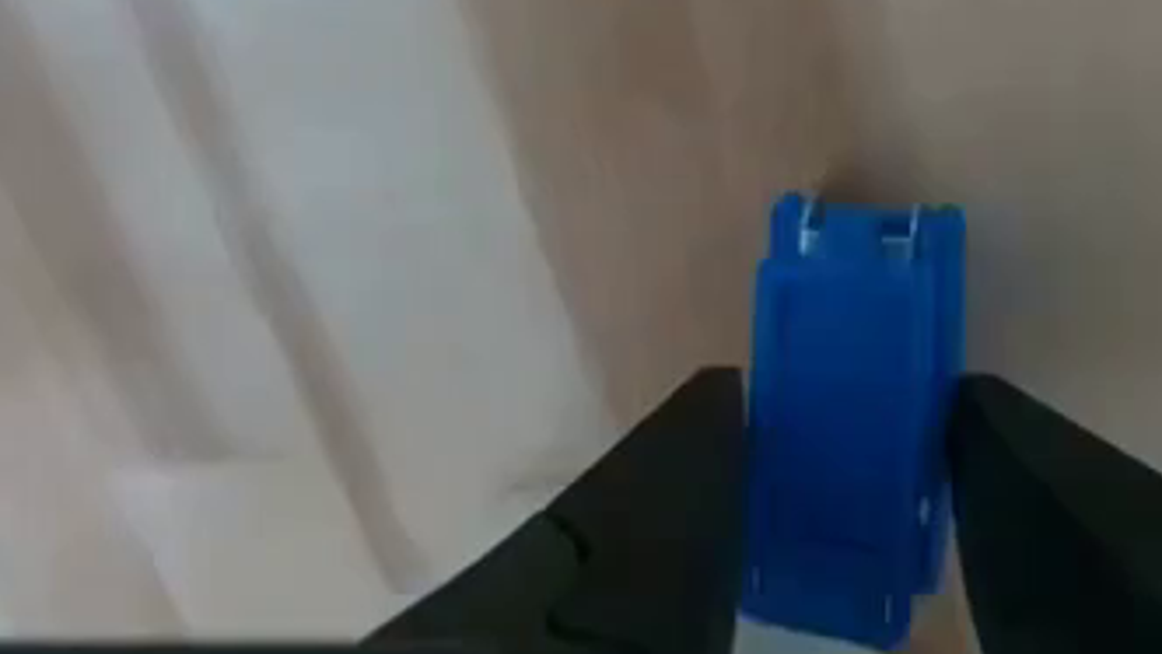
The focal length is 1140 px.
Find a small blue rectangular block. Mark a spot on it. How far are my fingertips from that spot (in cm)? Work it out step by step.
Where the fingertips would meet: at (856, 417), depth ≈ 10.9 cm
Small blue rectangular block: at (855, 337), depth ≈ 9.7 cm
Forward = object depth - fingertip depth = 9.7 - 10.9 = -1.2 cm
Right of the fingertips ≈ -0.1 cm
Down from the fingertips ≈ -0.9 cm
Straight-line distance = sqrt(forward^2 + right^2 + down^2) = sqrt((-1.2)^2 + (-0.1)^2 + (-0.9)^2) = 1.5 cm
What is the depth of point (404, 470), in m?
0.15
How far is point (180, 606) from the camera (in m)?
0.18
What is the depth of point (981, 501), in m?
0.09
